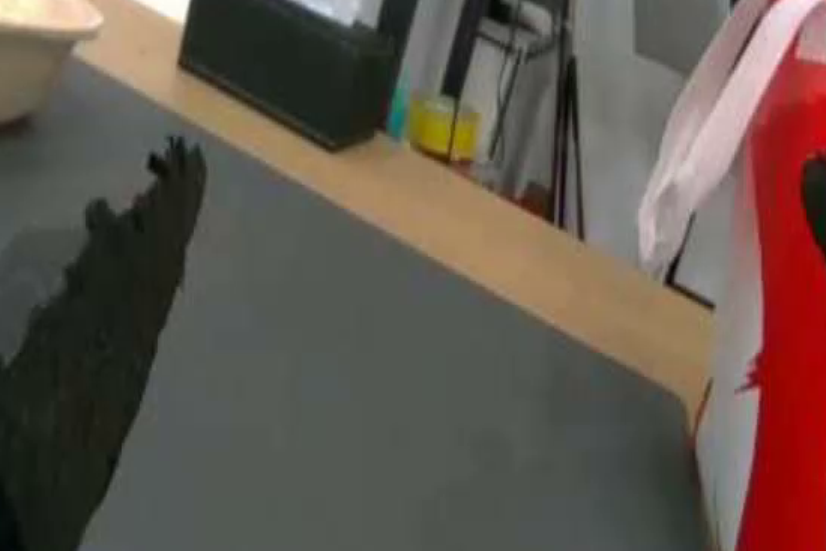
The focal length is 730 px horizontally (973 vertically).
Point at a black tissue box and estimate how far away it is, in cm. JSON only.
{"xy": [313, 72], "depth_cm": 75.8}
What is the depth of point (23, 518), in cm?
8.2
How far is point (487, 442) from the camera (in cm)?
44.3
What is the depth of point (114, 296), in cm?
10.3
